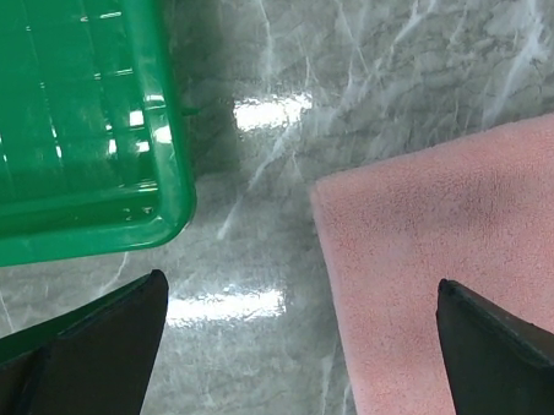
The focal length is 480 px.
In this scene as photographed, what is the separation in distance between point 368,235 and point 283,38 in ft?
0.336

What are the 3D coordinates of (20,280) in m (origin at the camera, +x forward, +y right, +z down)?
(0.261, -0.134, 0.039)

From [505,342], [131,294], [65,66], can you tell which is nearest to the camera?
[505,342]

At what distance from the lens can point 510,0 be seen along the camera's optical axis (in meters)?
0.214

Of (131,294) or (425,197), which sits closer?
(131,294)

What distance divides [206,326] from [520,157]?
0.181m

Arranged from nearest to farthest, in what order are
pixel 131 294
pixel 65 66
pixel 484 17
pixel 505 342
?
pixel 505 342 < pixel 131 294 < pixel 484 17 < pixel 65 66

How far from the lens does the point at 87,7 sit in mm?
232

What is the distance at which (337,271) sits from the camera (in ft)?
0.796

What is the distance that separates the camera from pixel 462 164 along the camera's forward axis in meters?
0.227

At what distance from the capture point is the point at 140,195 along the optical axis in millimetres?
241

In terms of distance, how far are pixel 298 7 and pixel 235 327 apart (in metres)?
0.161

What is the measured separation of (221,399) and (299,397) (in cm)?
4.3

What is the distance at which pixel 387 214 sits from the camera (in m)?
0.235

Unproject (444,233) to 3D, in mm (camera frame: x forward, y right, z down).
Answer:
(234, 84, 13)

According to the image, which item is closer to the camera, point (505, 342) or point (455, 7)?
point (505, 342)

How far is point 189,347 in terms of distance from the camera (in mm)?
258

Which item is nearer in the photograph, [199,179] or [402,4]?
[402,4]

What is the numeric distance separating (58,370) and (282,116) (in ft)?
0.543

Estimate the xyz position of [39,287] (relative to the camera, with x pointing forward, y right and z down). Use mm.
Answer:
(260, -124, 42)

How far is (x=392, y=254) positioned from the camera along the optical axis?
0.782 feet

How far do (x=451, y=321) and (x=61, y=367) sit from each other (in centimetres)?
9.6

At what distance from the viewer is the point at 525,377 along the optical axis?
0.080 metres
